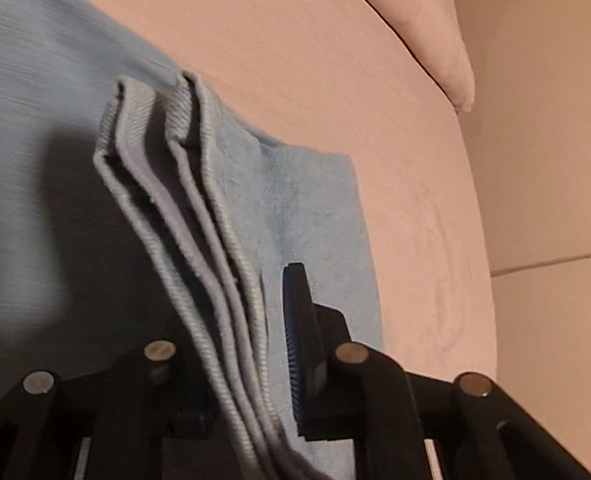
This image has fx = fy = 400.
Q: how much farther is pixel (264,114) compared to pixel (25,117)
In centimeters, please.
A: Roughly 11.5 cm
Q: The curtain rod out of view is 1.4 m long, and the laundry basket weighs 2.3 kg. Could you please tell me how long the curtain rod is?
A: It is 1.4 m long.
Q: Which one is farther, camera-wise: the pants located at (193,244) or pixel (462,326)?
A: Pixel (462,326)
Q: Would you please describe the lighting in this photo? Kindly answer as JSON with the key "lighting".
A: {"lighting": "warm and fairly dim, with a soft shadow at the left"}
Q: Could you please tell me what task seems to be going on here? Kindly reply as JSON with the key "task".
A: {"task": "folding or handling a piece of light blue fabric with a gripper"}
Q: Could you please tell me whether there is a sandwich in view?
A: No, there is no sandwich in view.
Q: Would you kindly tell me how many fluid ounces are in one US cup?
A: There are 8 US fluid ounces in one US cup.
